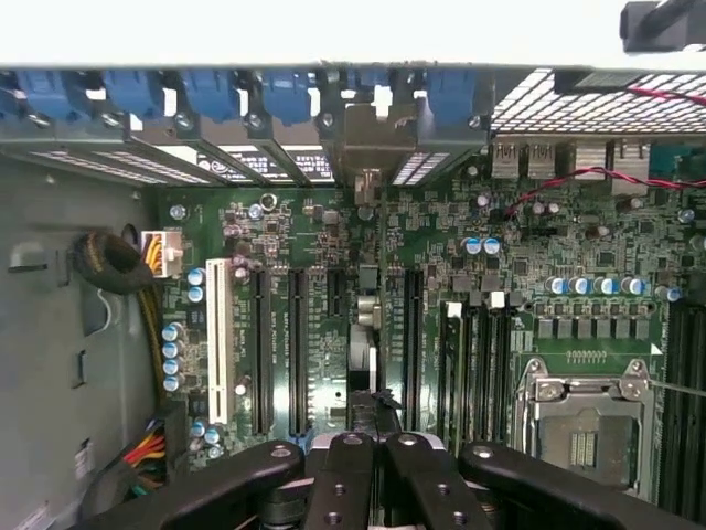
From the viewpoint of this photo, the spot at pixel (569, 452) is 0.235 m away.
When the spot at pixel (319, 286) and the spot at pixel (134, 260) are compared by distance to the camera, the closer is the spot at pixel (134, 260).
The segment joining the spot at pixel (319, 286) and the spot at pixel (569, 452) has a length of 0.164 m.
Measured point to point, the spot at pixel (493, 412) and the spot at pixel (492, 478) are 0.151 m apart.
